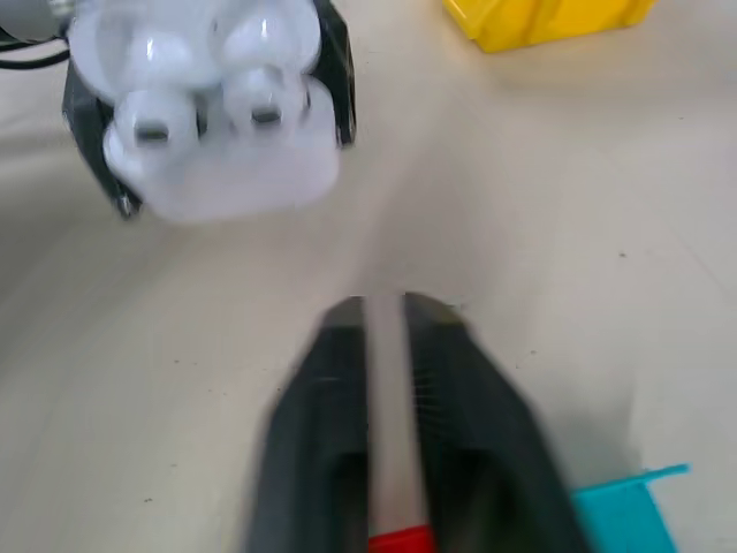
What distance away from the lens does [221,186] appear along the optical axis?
4.14 inches

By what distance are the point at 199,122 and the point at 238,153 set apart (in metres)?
0.01

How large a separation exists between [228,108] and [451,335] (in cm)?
6.4

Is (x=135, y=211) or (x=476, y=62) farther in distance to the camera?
(x=476, y=62)

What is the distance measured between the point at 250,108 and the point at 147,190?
30 mm

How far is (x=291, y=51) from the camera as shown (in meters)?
0.09

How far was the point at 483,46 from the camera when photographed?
0.945 ft

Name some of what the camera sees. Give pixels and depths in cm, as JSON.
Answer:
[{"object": "open case", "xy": [213, 128], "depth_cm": 9.8}]

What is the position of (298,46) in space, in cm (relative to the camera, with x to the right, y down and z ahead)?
(-1.3, -4.8, 9.4)

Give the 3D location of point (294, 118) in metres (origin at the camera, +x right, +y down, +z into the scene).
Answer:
(-0.015, -0.034, 0.098)

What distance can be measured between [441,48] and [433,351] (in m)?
0.28

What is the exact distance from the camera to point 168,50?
89mm

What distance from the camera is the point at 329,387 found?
0.218 feet

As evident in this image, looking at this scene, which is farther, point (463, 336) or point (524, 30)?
point (524, 30)

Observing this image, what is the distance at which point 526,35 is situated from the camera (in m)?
0.29

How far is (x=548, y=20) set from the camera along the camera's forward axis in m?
0.29

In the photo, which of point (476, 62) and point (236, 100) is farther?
point (476, 62)

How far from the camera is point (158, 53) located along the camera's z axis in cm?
8.9
